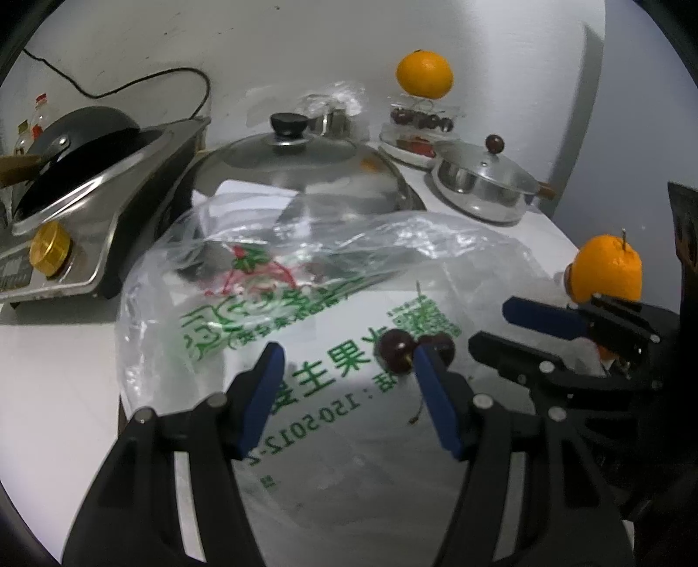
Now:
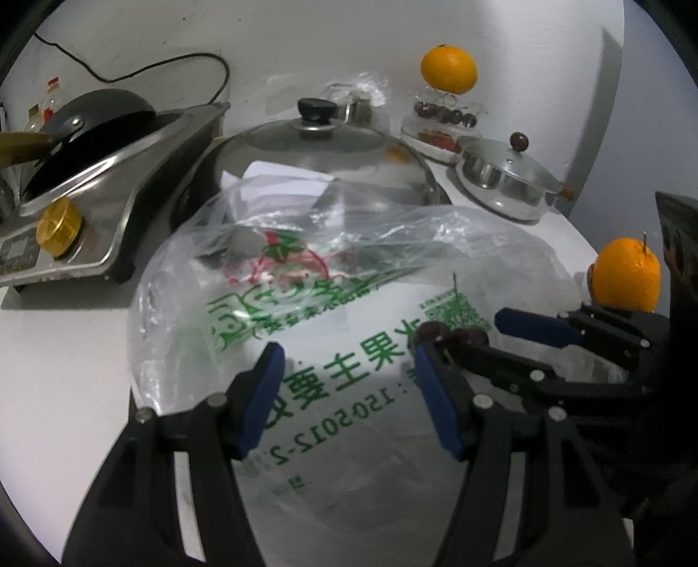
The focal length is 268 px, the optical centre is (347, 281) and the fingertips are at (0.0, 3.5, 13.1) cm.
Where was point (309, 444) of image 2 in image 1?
[279, 446]
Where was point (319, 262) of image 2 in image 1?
[285, 273]
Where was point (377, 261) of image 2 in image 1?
[343, 270]
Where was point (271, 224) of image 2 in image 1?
[237, 239]
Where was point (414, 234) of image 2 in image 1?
[375, 240]
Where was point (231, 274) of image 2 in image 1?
[206, 286]
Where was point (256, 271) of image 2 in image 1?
[228, 283]
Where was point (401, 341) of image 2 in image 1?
[367, 349]
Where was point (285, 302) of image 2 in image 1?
[255, 314]
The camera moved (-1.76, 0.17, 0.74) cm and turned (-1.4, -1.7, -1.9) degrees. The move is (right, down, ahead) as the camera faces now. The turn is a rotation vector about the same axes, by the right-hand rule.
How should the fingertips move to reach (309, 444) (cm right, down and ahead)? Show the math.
In image 1: (279, 446)
Lens distortion: too large to triangulate
Depth by eye: about 12.0 cm
Right of the camera: about -2.0 cm
Down from the camera: about 8.5 cm
From the fingertips = (right, down, depth) - fingertips = (-2.0, 8.5, 12.0) - (0.0, 3.5, 13.1) = (-2.0, 5.0, -1.1) cm
Between the fingers? no
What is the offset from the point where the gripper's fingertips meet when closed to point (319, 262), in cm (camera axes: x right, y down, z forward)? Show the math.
In image 1: (285, 273)
Lens distortion: small
Without the rotation = (285, 273) rotated by (1.4, 1.7, 1.9) degrees = (294, 265)
Parallax in x = 294 - 319 = -25 px
Pixels from centre = 294 - 347 = -53 px
Depth = (focal length * move right - pixels from centre * move ahead) / parallax = (268 * (-1.76) - (-53) * 0.74) / (-25) = (-471.68 - (-39.22)) / (-25) = -432.46 / (-25) = 17.3 cm
Right of the camera = (x - centre x) * depth / focal length = (319 - 347) * 17.3 / 268 = -1.8 cm
Down from the camera = (y - centre y) * depth / focal length = (262 - 281) * 17.3 / 268 = -1.2 cm
From the fingertips = (right, down, depth) - fingertips = (-1.8, -1.2, 17.3) - (0.0, 3.5, 13.1) = (-1.8, -4.7, 4.2) cm
Between the fingers? no
